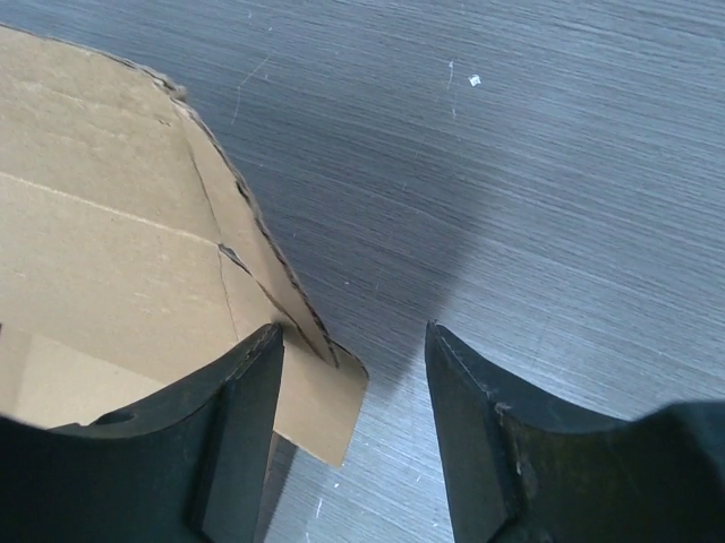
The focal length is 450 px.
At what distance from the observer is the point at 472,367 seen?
10.2 cm

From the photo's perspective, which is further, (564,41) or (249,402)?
(564,41)

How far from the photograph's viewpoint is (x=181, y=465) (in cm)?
6.8

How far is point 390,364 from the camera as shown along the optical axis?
1.043 feet

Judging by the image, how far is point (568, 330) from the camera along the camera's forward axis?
285mm

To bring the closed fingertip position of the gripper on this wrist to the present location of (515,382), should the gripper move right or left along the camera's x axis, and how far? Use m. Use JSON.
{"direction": "right", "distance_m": 0.035}

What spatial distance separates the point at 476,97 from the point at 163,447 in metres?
0.29

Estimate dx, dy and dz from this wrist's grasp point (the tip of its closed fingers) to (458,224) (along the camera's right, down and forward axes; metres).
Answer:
(0.071, -0.053, 0.151)

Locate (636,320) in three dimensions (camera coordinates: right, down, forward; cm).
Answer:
(17.4, 2.7, 27.4)

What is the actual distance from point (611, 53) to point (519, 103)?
0.194 ft

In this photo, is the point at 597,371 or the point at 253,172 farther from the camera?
the point at 253,172

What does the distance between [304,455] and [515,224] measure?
0.753 feet

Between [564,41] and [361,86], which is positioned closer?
[564,41]

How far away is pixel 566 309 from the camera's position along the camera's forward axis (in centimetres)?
28.4

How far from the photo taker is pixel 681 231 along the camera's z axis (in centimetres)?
26.5

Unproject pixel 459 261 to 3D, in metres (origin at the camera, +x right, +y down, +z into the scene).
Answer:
(0.070, -0.010, 0.302)

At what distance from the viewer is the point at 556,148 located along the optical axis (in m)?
0.28

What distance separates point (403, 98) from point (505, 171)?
3.39 inches

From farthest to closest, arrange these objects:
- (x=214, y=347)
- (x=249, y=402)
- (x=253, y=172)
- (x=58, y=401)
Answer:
1. (x=58, y=401)
2. (x=253, y=172)
3. (x=214, y=347)
4. (x=249, y=402)

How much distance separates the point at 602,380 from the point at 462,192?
5.91 inches

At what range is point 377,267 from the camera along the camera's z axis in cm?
31.8

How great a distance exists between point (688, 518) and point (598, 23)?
12.54 inches

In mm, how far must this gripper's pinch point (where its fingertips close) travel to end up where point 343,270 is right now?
177

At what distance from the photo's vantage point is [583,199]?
0.914 feet

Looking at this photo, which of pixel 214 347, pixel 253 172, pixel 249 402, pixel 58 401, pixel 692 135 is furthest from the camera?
pixel 58 401

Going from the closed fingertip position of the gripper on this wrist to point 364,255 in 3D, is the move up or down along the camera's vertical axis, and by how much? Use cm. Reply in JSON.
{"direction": "up", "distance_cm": 3.3}

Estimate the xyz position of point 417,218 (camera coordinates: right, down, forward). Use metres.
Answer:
(0.042, -0.040, 0.308)
